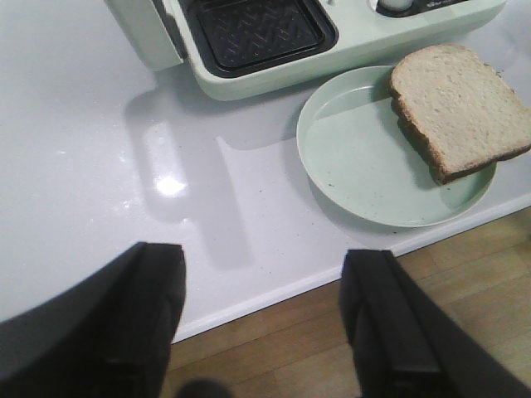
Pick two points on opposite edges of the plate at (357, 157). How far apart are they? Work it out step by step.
True size ≈ 18.0 cm
Edges: (316, 90), (452, 219)
Size in pixels = √((452 − 316)² + (219 − 90)²) = 187 px
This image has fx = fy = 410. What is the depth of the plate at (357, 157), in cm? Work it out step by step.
Distance = focal length × true size ÷ size in pixels = 410 × 18.0 ÷ 187 = 39.5 cm
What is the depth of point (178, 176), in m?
0.400
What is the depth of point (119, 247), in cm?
36.5
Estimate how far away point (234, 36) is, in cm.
41.5
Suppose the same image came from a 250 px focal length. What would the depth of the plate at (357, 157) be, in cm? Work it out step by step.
Distance = focal length × true size ÷ size in pixels = 250 × 18.0 ÷ 187 = 24.1 cm
